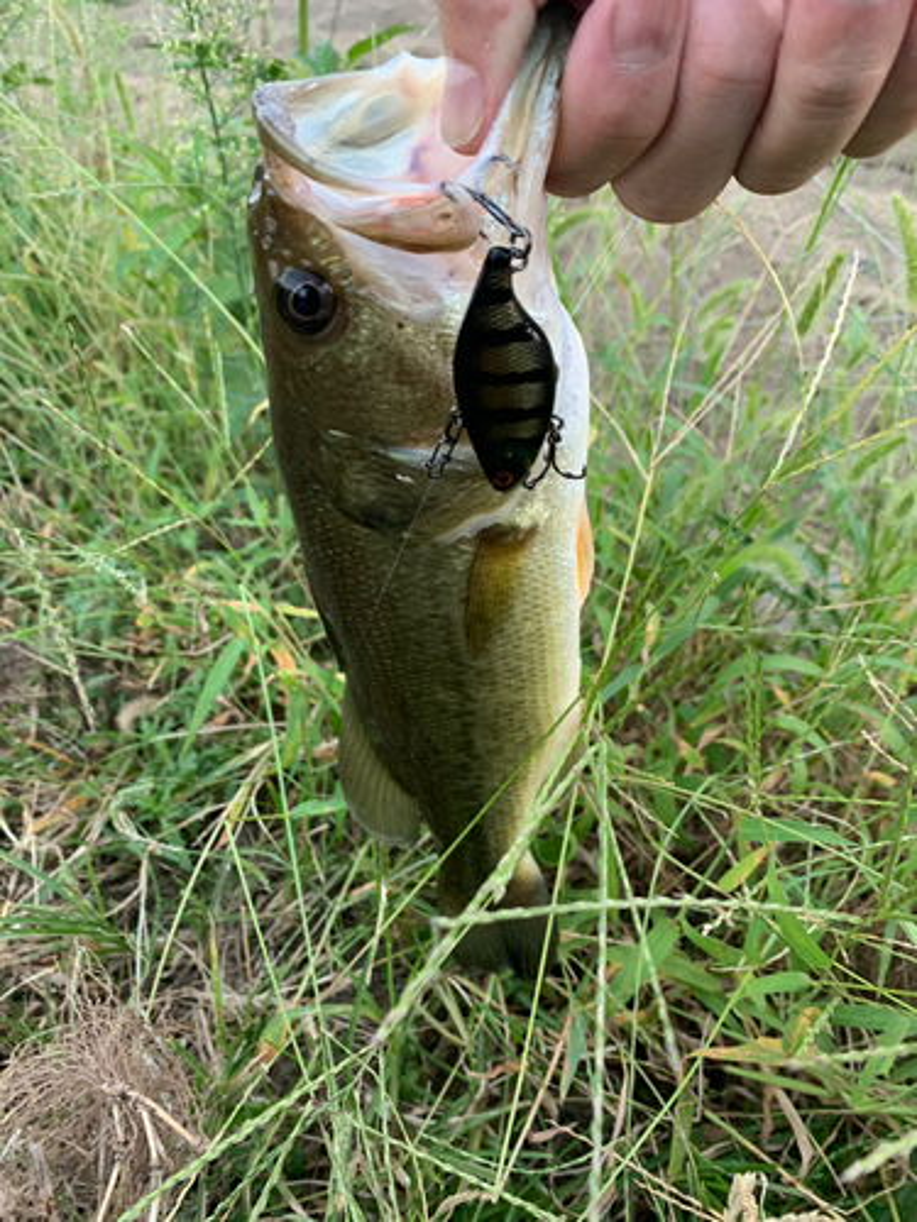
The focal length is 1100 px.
Prompt: Is the breadth of the largemouth bass @ <375, 431> smaller than 0.04 m? Format: JSON
Response: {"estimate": false}

Prompt: Is the breadth of the striped crankbait lure @ <502, 372> smaller than 0.05 m? Format: JSON
Response: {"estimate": true}

Prompt: Depth to the largemouth bass @ <375, 431>, please. Use m. Format: JSON
Response: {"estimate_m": 0.256}

Prompt: The striped crankbait lure @ <502, 372> — depth? Use m. Format: JSON
Response: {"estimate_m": 0.222}

Prompt: Before I go further, how long is the striped crankbait lure @ <502, 372>? Use m. Format: JSON
Response: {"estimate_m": 0.068}

